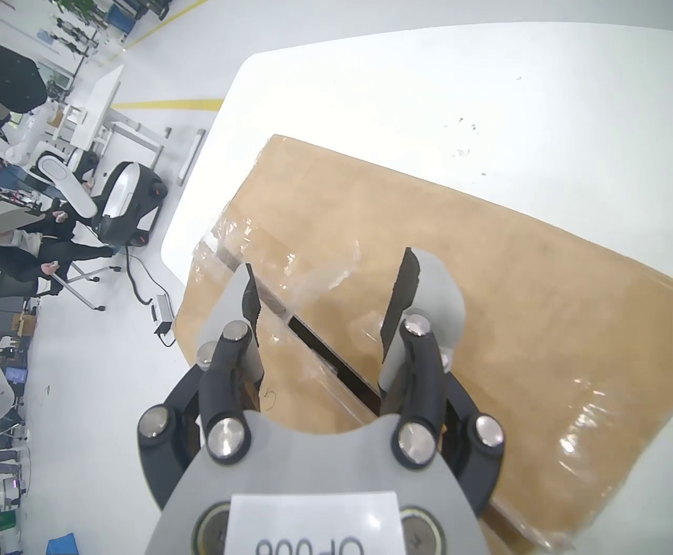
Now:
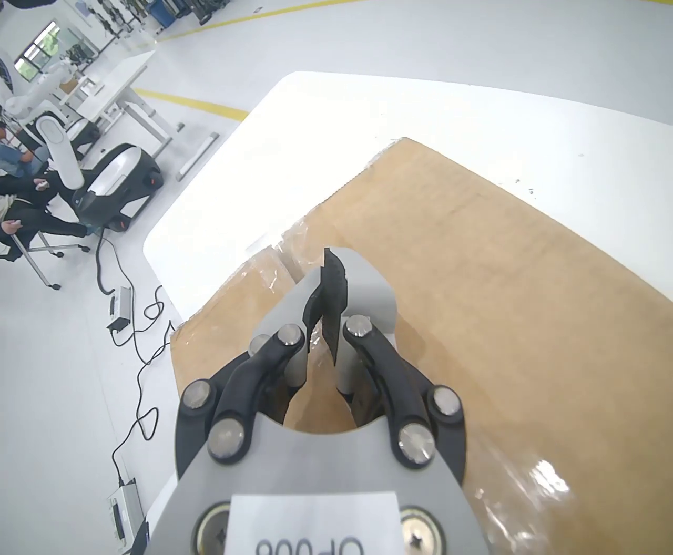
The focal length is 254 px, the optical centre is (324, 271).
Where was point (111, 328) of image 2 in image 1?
[158, 332]
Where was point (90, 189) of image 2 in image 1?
[104, 213]
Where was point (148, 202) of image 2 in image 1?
[158, 212]
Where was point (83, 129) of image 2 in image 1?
[81, 157]
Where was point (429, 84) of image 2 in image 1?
[374, 38]
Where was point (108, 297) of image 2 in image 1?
[148, 307]
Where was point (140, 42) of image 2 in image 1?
[109, 55]
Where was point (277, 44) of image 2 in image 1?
[238, 20]
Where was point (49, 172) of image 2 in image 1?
[63, 204]
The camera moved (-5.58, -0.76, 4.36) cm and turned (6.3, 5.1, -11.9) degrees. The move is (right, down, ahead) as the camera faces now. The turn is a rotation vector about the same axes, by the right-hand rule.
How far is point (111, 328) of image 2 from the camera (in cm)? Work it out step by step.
Same point in image 1: (158, 332)
Lens distortion: small
Corrected for the turn = (158, 332) rotated by (-6.3, -5.1, 11.9) degrees = (105, 326)
Parallax in x = 105 - 111 = -6 px, too small to triangulate
Depth by eye ≈ 147.5 cm
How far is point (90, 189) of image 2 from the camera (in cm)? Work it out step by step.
Same point in image 1: (104, 213)
Lens distortion: too large to triangulate
Depth by eye ≈ 176.4 cm
